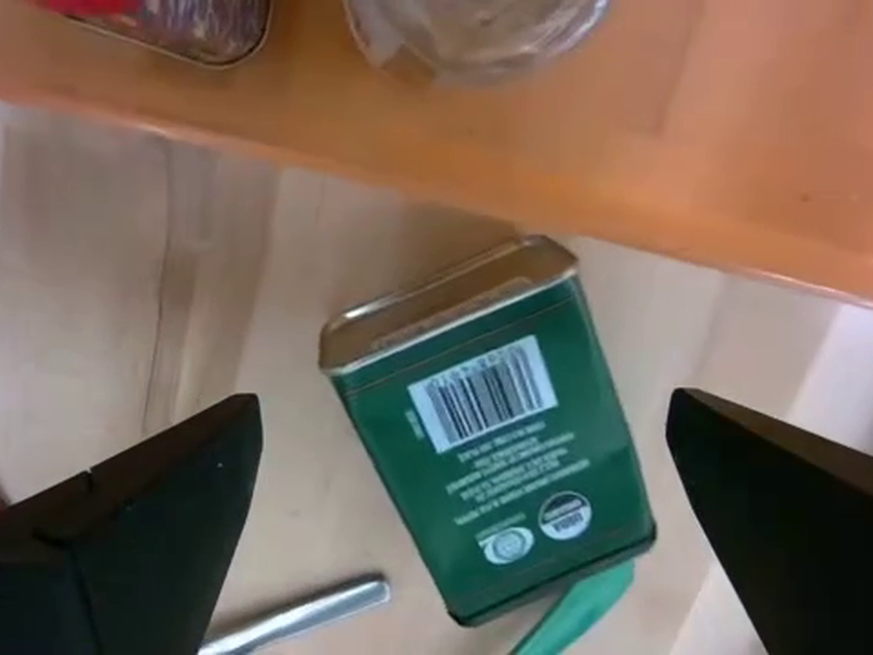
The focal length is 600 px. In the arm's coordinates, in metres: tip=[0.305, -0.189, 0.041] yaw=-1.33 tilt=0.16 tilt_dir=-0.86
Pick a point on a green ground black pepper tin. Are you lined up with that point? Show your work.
Green ground black pepper tin: pixel (461, 362)
Where the gripper would land: (460, 383)
Error right in the picture ≈ 0.000 m
Error up in the picture ≈ 0.005 m
Picture right, in the arm's axes = (cos(yaw), sin(yaw)) = (cos(-1.33), sin(-1.33)) = (0.238, -0.971)
Picture up, in the arm's axes = (-sin(yaw), cos(yaw)) = (0.971, 0.238)
Move = error right · picture right + error up · picture up = 0.000 · (0.238, -0.971) + 0.005 · (0.971, 0.238) = (0.005, 0.001) m
Target = tip + move = (0.305, -0.189) + (0.005, 0.001) = (0.310, -0.188) m
Length of the move = √(0.005² + 0.001²) = 0.005 m
Lined up (within 0.02 m)? 0.005 < 0.02, so yes
